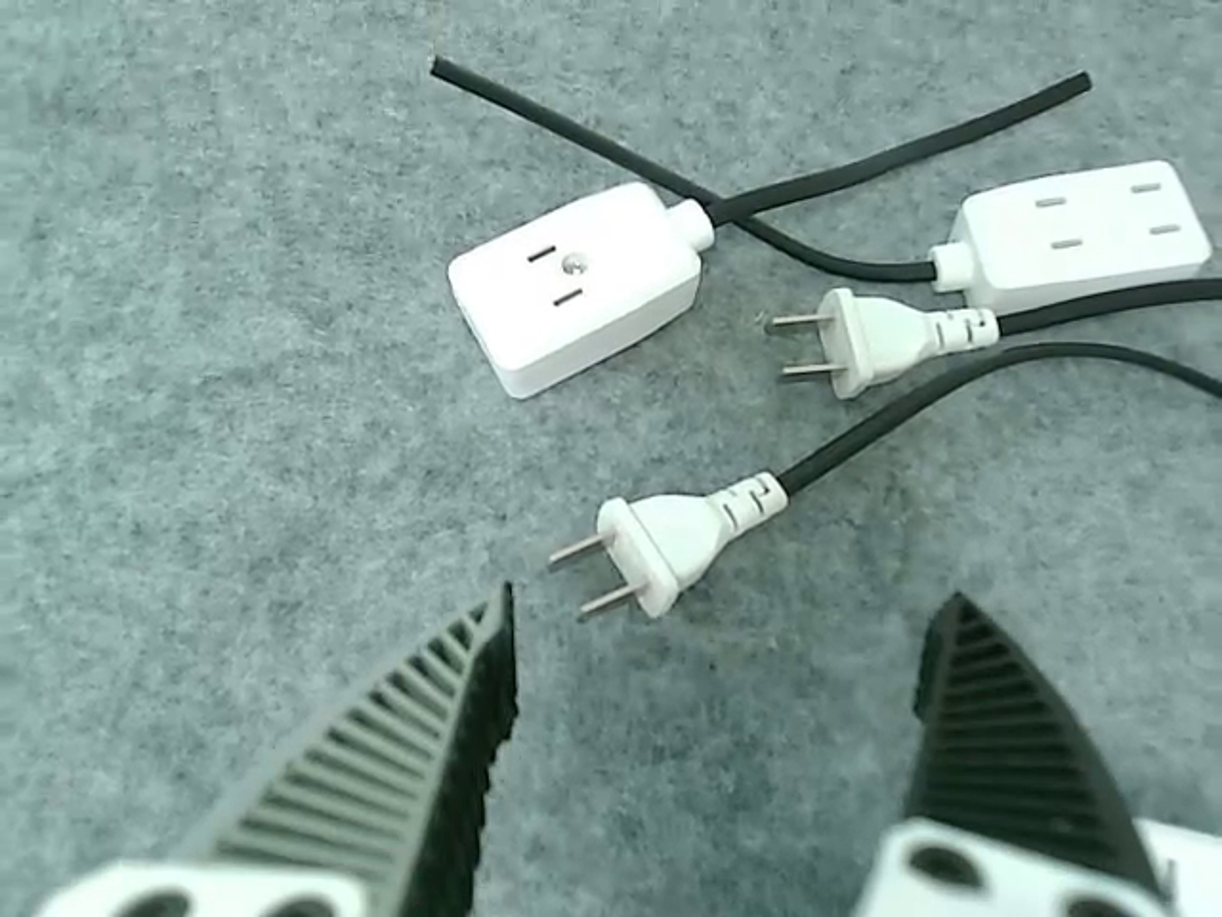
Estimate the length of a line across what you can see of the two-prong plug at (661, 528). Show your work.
True size ≈ 1.7 cm
Edges: (637, 501), (702, 574)
Size in pixels = √((702 - 637)² + (574 - 501)²) = 98 px
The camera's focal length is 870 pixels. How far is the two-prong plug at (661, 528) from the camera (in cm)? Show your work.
Distance from the camera = focal length · true size / size in pixels = 870 · 1.7 / 98 = 15.1 cm
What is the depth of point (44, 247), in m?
0.170
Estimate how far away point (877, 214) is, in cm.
19.1
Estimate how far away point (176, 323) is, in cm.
16.8
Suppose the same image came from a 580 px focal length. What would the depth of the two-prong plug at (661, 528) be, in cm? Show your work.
Distance from the camera = focal length · true size / size in pixels = 580 · 1.7 / 98 = 10.1 cm
